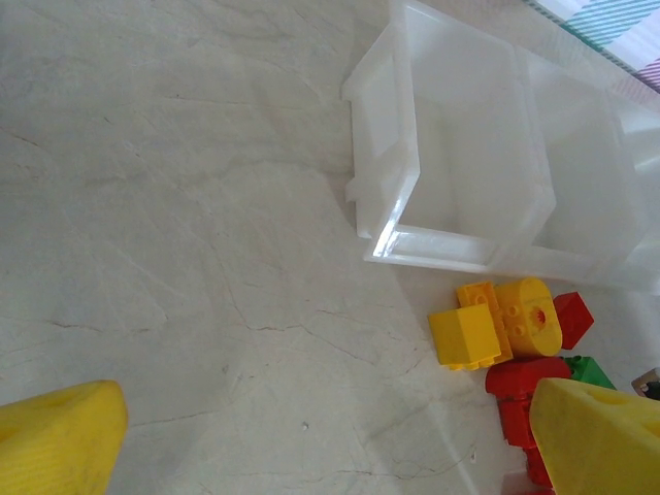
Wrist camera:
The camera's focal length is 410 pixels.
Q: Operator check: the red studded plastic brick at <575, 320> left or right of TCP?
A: Hmm, right.
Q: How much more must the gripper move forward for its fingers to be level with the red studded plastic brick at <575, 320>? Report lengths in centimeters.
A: That'd be 22.1cm.
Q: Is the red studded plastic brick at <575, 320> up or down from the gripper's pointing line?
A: Move the gripper down.
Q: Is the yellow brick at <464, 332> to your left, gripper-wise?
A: no
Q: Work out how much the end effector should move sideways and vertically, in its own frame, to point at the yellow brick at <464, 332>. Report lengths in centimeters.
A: You'd move 9.7cm to the right and 10.3cm down.
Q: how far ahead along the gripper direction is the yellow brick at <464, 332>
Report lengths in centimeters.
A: 15.9cm in the pointing direction.
